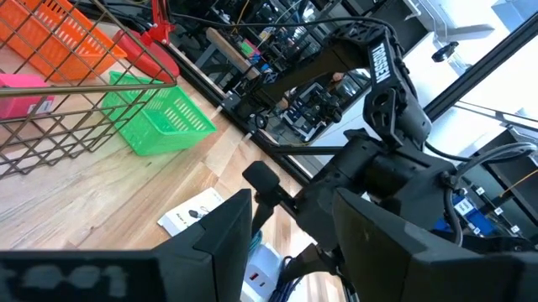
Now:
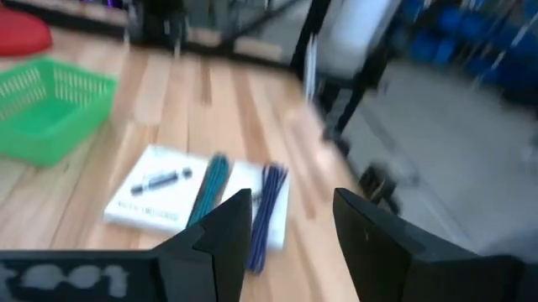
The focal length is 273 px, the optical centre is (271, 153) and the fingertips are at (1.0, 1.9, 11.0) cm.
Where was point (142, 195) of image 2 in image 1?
[196, 218]
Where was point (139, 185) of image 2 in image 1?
[196, 212]
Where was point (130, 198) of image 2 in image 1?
[187, 216]
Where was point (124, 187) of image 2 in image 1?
[184, 205]
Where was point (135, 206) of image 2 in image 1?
[188, 224]
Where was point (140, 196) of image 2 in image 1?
[194, 218]
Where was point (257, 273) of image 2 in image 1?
out of view
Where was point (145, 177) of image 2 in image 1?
[202, 208]
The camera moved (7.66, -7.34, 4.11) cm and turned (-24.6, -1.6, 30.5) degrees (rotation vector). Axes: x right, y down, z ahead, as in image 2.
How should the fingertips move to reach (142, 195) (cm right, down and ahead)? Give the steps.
In image 1: (196, 218)
Lens distortion: small
With the camera's turn undone = (196, 218) rotated by (24.6, 1.6, -30.5) degrees = (218, 131)
Shift in x = 218 - 142 = 76 px
Pixels from centre = 218 - 271 = -53 px
Depth = (focal length * move right - pixels from centre * move ahead) / shift = (273 * 7.66 - (-53) * 4.11) / 76 = (2091.18 - (-217.83)) / 76 = 2309.01 / 76 = 30.4 cm
Right of the camera = (x - centre x) * depth / focal length = (142 - 271) * 30.4 / 273 = -14.4 cm
Down from the camera = (y - centre y) * depth / focal length = (195 - 153) * 30.4 / 273 = 4.7 cm
Offset = (right, down, depth) - fingertips = (-14.4, 4.7, 30.4) - (1.0, 1.9, 11.0) = (-15.4, 2.8, 19.4) cm
Would the fingertips close on that exact spot? no
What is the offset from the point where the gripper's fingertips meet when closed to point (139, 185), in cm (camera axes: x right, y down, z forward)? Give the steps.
In image 1: (196, 212)
Lens distortion: small
With the camera's turn undone = (196, 212) rotated by (24.6, 1.6, -30.5) degrees = (214, 126)
Shift in x = 214 - 139 = 75 px
Pixels from centre = 214 - 271 = -57 px
Depth = (focal length * move right - pixels from centre * move ahead) / shift = (273 * 7.66 - (-57) * 4.11) / 75 = (2091.18 - (-234.27)) / 75 = 2325.45 / 75 = 31.0 cm
Right of the camera = (x - centre x) * depth / focal length = (139 - 271) * 31.0 / 273 = -15.0 cm
Down from the camera = (y - centre y) * depth / focal length = (185 - 153) * 31.0 / 273 = 3.6 cm
Offset = (right, down, depth) - fingertips = (-15.0, 3.6, 31.0) - (1.0, 1.9, 11.0) = (-16.0, 1.7, 20.0) cm
Would the fingertips close on that exact spot? no
